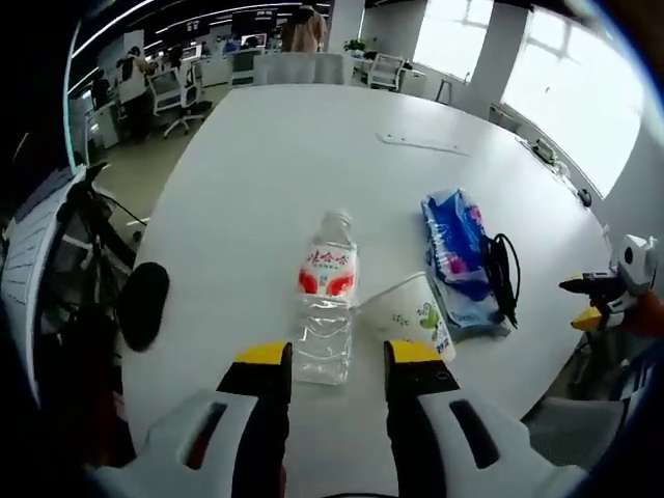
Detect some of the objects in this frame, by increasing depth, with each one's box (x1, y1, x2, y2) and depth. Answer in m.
white paper cup: [359, 272, 455, 362], 0.154 m
black cable: [481, 233, 521, 327], 0.204 m
blue tissue pack: [421, 189, 492, 302], 0.263 m
white plastic strip: [377, 133, 470, 157], 0.477 m
white office chair: [254, 53, 317, 85], 0.746 m
white office chair: [313, 53, 354, 85], 0.794 m
white office chair: [164, 65, 205, 138], 1.626 m
white office chair: [367, 54, 405, 91], 2.335 m

